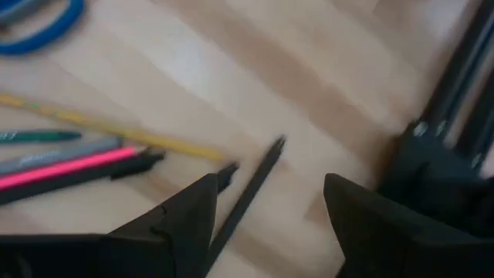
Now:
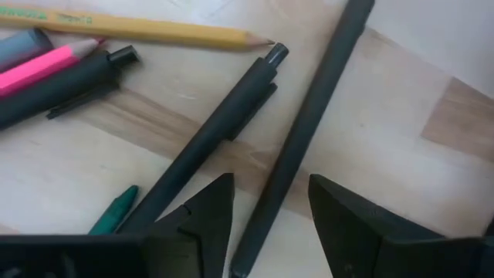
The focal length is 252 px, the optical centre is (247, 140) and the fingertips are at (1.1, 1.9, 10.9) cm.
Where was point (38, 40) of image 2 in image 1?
[118, 142]
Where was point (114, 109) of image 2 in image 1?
[146, 179]
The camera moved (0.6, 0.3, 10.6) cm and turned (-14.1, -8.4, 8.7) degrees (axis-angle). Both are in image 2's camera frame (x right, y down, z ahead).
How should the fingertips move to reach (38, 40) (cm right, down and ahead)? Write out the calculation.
Match in image 1: (118, 142)
Lens distortion: small
Without the rotation = (118, 142) rotated by (14.1, 8.4, -8.7) degrees = (157, 97)
Parallax in x = 157 − 38 = 119 px
Pixels from centre = 157 − 247 = -90 px
Depth = (focal length × move right − pixels from centre × move ahead) ÷ parallax = (252 × 0.6 − (-90) × 10.6) ÷ 119 = (151.2 − (-954)) ÷ 119 = 1105.2 ÷ 119 = 9.3 cm
Right of the camera = (x − centre x) × depth ÷ focal length = (38 − 247) × 9.3 ÷ 252 = -7.7 cm
Down from the camera = (y − centre y) × depth ÷ focal length = (40 − 140) × 9.3 ÷ 252 = -3.7 cm
From the fingertips = (right, down, depth) − fingertips = (-7.7, -3.7, 9.3) − (1.1, 1.9, 10.9) = (-8.8, -5.6, -1.6) cm
Between the fingers? no
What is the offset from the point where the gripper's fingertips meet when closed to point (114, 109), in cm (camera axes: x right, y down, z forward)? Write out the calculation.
Match in image 1: (146, 179)
Lens distortion: small
Without the rotation = (146, 179) rotated by (14.1, 8.4, -8.7) degrees = (190, 128)
Parallax in x = 190 − 114 = 76 px
Pixels from centre = 190 − 247 = -57 px
Depth = (focal length × move right − pixels from centre × move ahead) ÷ parallax = (252 × 0.6 − (-57) × 10.6) ÷ 76 = (151.2 − (-604.2)) ÷ 76 = 755.4 ÷ 76 = 9.9 cm
Right of the camera = (x − centre x) × depth ÷ focal length = (114 − 247) × 9.9 ÷ 252 = -5.2 cm
Down from the camera = (y − centre y) × depth ÷ focal length = (109 − 140) × 9.9 ÷ 252 = -1.2 cm
From the fingertips = (right, down, depth) − fingertips = (-5.2, -1.2, 9.9) − (1.1, 1.9, 10.9) = (-6.3, -3.1, -1.0) cm
Between the fingers? no
